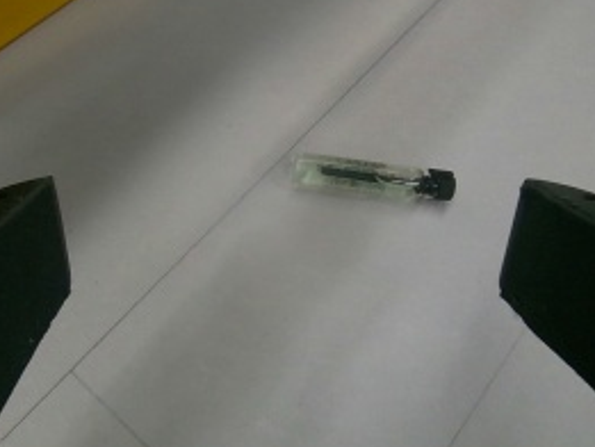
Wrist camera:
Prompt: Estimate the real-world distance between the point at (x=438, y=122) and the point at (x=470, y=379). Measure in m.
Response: 0.089

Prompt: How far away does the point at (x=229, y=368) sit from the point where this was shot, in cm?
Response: 13.8

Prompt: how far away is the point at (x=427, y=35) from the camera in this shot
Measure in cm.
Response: 19.9

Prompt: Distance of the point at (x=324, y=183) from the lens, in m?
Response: 0.164

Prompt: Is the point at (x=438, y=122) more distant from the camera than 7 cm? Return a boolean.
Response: True

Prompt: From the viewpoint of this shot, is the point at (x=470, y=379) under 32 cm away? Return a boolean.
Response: True

